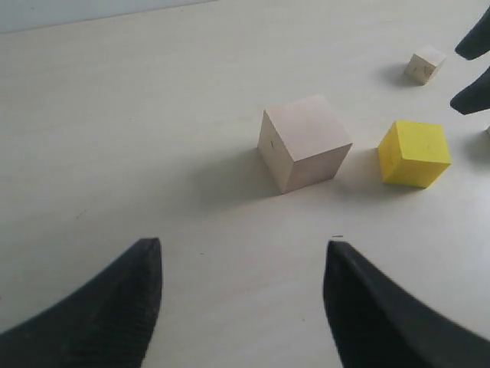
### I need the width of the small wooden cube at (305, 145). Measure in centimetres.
about 11.0 cm

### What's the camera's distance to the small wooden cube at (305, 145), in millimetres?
about 426 mm

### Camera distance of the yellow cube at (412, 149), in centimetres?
about 45.7 cm

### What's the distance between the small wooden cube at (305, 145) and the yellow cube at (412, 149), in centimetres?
about 13.7 cm

